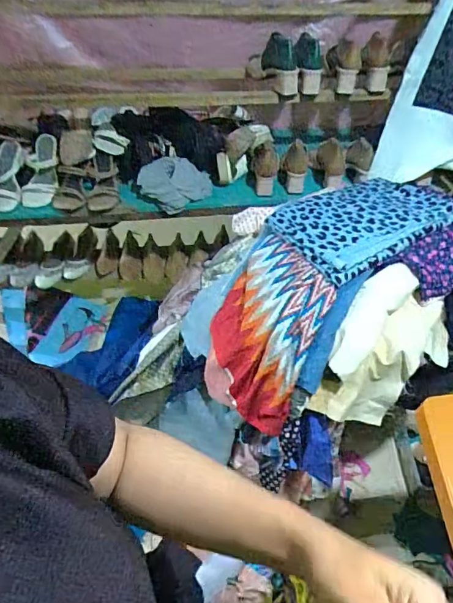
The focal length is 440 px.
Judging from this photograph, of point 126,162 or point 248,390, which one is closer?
point 248,390

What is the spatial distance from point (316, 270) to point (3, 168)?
845 millimetres

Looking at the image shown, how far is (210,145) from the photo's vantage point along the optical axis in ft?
4.232

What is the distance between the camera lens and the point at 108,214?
1.205m

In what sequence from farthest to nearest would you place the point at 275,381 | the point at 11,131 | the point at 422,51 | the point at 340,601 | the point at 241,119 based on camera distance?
the point at 241,119 → the point at 11,131 → the point at 422,51 → the point at 275,381 → the point at 340,601

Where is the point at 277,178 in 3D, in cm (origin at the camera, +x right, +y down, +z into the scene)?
(14.7, -35.8, 128.4)

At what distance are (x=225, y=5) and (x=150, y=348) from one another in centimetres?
87.9

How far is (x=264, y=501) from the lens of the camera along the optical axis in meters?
0.324

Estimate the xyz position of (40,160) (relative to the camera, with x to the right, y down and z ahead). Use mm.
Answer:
(-489, -370, 1156)

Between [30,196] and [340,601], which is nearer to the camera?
[340,601]

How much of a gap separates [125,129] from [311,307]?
76.1cm

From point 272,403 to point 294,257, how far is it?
32.8 cm

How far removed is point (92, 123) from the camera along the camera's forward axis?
1.224 metres

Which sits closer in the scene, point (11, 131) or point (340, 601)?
point (340, 601)

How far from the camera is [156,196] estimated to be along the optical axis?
1205 millimetres

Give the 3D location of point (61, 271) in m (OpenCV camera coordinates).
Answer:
(-0.561, -0.103, 1.500)

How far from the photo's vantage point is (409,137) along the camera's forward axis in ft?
4.202

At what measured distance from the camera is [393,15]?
1.133 metres

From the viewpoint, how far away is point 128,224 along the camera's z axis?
1591mm

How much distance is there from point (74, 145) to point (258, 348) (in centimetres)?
75.2

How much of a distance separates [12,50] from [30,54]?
1.68 inches

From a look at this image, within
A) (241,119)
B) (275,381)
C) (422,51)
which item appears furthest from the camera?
(241,119)

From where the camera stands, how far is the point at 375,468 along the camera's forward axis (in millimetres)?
1386
